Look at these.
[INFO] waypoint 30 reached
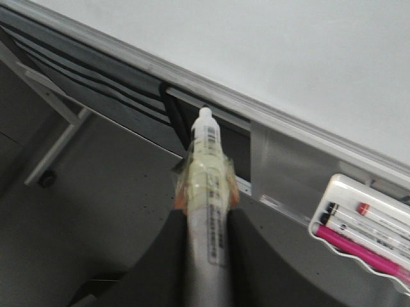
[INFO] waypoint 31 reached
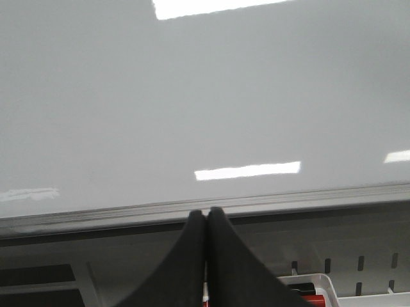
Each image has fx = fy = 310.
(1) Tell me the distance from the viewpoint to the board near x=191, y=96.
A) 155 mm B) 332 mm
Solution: B
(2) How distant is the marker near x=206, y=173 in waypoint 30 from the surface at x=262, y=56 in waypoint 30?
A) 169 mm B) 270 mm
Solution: A
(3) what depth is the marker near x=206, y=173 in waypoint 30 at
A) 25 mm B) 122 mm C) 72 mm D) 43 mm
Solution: B
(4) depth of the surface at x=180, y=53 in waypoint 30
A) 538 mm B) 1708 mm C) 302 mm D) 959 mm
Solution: C
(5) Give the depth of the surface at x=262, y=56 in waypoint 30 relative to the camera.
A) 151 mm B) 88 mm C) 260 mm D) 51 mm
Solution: C
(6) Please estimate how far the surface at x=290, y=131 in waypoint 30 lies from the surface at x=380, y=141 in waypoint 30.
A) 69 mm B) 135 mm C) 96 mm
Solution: A
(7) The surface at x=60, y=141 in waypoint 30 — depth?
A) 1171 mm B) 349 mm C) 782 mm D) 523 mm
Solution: A
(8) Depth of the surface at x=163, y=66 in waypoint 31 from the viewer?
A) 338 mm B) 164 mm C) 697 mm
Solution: A
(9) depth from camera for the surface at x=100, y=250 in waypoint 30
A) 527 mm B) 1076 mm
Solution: B
